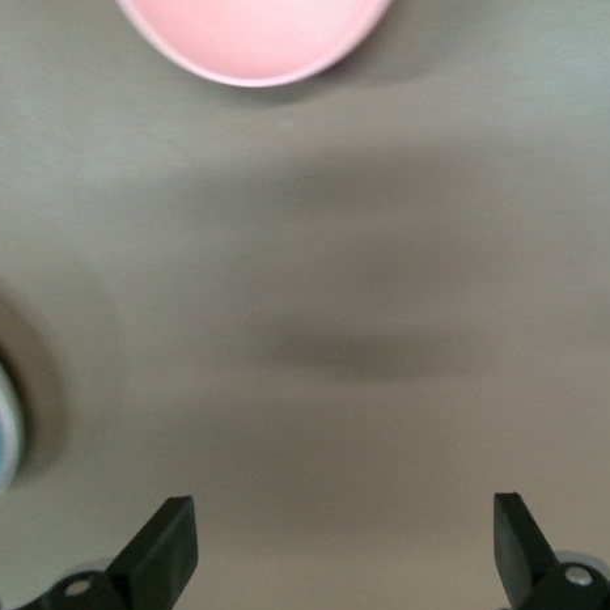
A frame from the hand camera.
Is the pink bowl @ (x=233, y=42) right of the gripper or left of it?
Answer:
I'm going with left.
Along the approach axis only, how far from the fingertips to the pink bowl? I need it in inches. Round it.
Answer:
That'd be 4 inches.
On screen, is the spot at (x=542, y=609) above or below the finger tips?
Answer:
The spot at (x=542, y=609) appears below the finger tips in the shot.
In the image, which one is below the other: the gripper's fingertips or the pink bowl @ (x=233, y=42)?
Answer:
The gripper's fingertips appear below the pink bowl @ (x=233, y=42) in the image.
